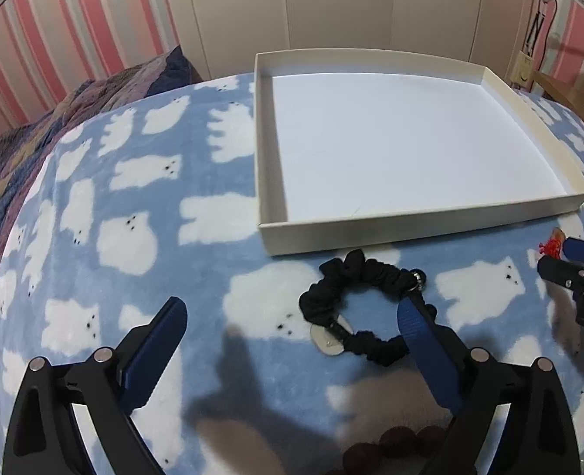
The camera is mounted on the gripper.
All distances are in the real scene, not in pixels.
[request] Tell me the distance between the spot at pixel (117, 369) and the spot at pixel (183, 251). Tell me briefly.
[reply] 4.3 in
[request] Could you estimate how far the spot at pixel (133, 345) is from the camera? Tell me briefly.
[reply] 2.9 in, roughly.
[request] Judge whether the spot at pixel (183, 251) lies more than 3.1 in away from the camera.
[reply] Yes
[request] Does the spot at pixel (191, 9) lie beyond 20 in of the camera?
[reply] Yes
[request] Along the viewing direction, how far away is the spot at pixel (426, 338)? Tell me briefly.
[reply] It's about 3.3 in away.
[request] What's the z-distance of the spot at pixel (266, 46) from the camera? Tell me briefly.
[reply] 31.1 in or so.
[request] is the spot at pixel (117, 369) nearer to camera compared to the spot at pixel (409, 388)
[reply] Yes
